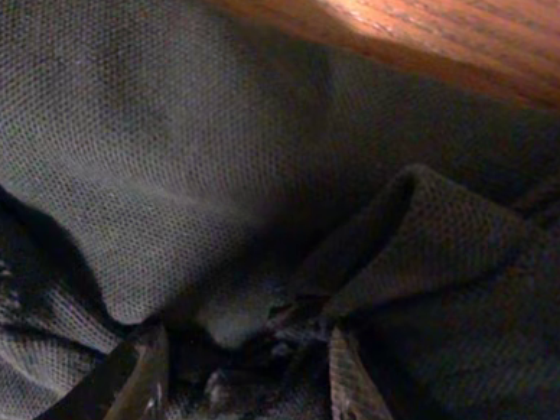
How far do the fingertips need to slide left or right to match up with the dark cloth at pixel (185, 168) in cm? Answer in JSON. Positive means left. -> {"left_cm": 1.2}
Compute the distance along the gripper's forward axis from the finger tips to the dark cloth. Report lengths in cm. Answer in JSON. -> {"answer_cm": 0.6}
